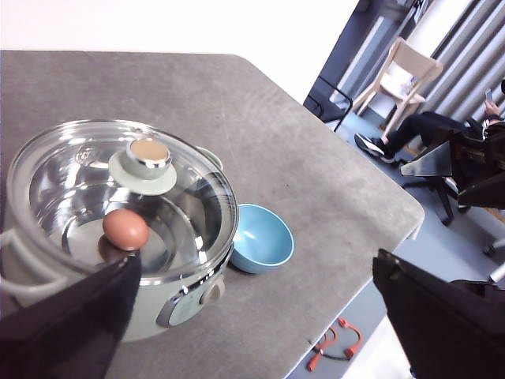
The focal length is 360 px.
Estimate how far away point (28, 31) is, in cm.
71.4
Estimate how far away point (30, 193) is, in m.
0.349
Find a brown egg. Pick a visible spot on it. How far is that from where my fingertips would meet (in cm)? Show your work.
Where the fingertips would meet: at (258, 262), depth ≈ 13.3 cm
Brown egg: at (127, 230), depth ≈ 41.5 cm
Ahead = object depth − fingertip depth = 41.5 − 13.3 = 28.2 cm
Right of the fingertips ≈ -15.1 cm
Down from the fingertips ≈ 2.1 cm
Total distance = √(ahead² + right² + down²) = √(28.2² + (-15.1)² + 2.1²) = 32.1 cm
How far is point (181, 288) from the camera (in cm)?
35.5
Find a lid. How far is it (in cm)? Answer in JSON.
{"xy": [64, 189], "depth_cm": 41.2}
